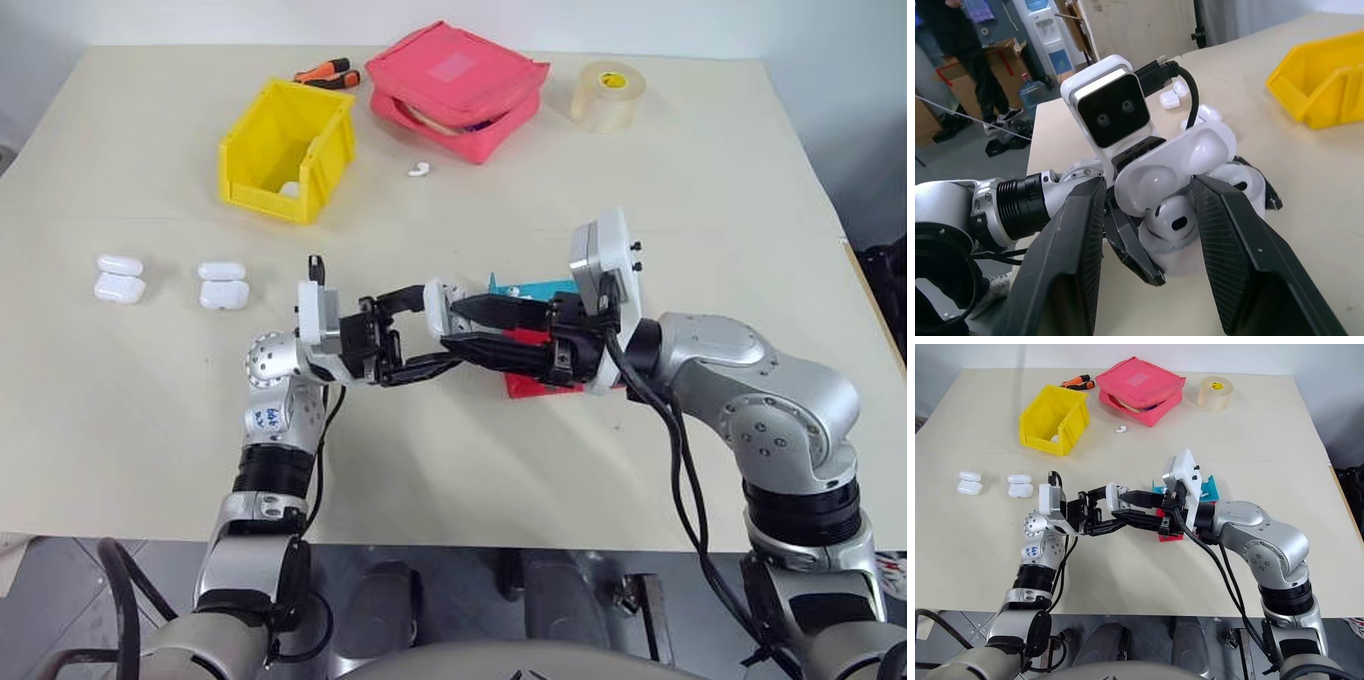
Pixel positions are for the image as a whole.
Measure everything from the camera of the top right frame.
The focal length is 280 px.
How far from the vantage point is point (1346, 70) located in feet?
1.075

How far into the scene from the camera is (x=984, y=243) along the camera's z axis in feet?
0.827

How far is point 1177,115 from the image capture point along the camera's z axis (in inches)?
19.63

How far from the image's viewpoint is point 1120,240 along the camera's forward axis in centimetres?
13.7

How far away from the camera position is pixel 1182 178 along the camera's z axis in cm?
11.6

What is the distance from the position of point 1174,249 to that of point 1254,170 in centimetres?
5.4

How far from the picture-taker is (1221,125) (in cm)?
11.4

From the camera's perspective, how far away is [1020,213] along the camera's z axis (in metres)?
0.252

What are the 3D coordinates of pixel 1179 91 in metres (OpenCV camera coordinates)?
(0.081, -0.144, 0.520)

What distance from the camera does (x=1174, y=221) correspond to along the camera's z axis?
0.383 ft

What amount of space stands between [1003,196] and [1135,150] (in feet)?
0.466

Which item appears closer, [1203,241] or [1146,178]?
[1203,241]

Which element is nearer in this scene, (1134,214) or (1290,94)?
(1134,214)

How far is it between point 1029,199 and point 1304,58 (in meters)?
0.446

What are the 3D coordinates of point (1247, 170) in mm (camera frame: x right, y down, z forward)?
(52, 1, 129)

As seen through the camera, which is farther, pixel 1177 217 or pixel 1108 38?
pixel 1108 38

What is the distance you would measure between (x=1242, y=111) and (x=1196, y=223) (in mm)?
382

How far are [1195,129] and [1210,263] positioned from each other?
0.180 feet

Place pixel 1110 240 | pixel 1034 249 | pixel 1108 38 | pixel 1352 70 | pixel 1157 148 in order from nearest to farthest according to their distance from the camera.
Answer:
pixel 1034 249 → pixel 1157 148 → pixel 1110 240 → pixel 1352 70 → pixel 1108 38

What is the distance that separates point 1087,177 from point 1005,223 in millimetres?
83

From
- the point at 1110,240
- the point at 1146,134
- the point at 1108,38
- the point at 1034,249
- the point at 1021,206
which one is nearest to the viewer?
the point at 1034,249

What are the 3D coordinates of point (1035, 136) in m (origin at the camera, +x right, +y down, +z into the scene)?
(-0.211, -0.066, 0.583)

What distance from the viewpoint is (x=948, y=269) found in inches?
9.81
